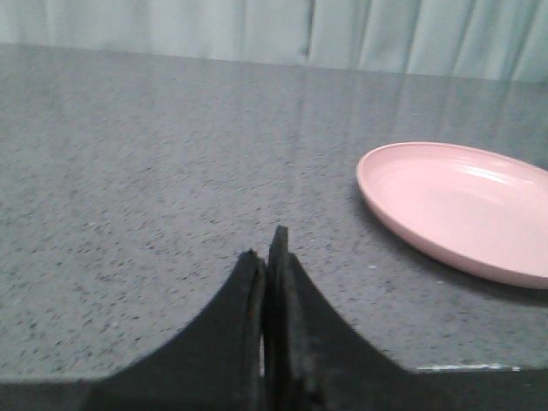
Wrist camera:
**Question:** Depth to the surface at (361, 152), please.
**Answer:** Estimated at 44.5 cm.

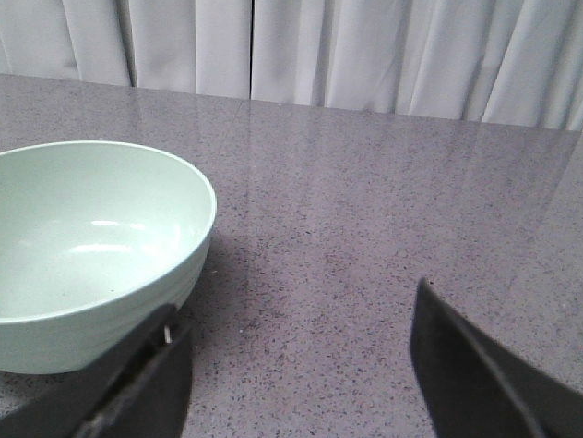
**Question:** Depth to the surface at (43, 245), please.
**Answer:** Estimated at 37.8 cm.

